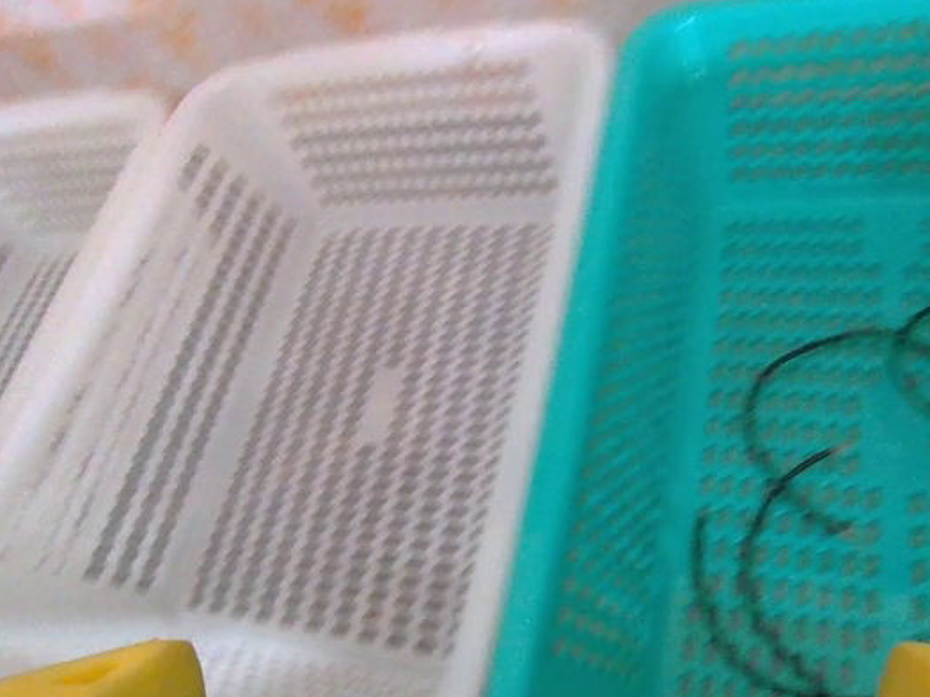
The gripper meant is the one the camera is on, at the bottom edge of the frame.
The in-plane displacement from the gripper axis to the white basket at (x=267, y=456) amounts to 6.3 inches to the left and 5.0 inches down.
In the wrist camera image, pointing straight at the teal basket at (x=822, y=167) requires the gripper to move up.
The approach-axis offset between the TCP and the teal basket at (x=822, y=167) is 12.5 inches.
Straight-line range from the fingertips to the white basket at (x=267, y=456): 13.8 inches.
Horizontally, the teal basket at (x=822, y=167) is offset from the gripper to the right.
